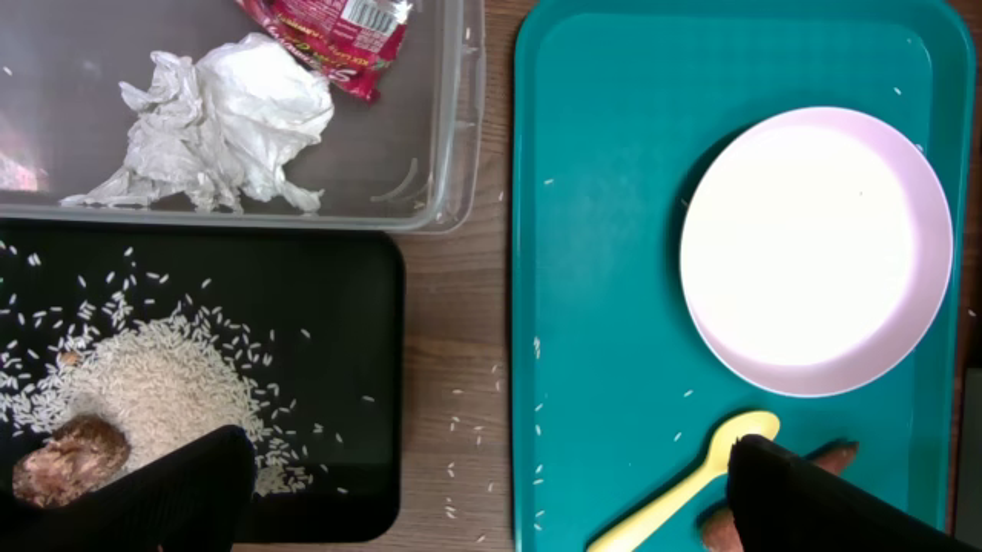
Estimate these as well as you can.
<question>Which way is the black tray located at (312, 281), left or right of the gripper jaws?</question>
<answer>left</answer>
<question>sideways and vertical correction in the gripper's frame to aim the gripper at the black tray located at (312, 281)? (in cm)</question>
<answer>left 11.5 cm, down 7.0 cm</answer>
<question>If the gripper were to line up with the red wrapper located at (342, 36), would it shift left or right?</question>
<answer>left</answer>
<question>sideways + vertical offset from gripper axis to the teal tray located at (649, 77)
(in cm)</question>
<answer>right 10.2 cm, up 4.7 cm</answer>
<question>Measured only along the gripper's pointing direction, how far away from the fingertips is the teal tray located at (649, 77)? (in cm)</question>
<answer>27.6 cm</answer>
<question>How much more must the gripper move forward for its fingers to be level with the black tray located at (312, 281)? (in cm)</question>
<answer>21.3 cm</answer>
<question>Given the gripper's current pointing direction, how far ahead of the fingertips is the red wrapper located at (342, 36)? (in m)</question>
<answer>0.252 m</answer>
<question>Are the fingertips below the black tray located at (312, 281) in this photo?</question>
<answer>yes</answer>
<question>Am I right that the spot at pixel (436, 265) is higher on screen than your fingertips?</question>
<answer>yes</answer>
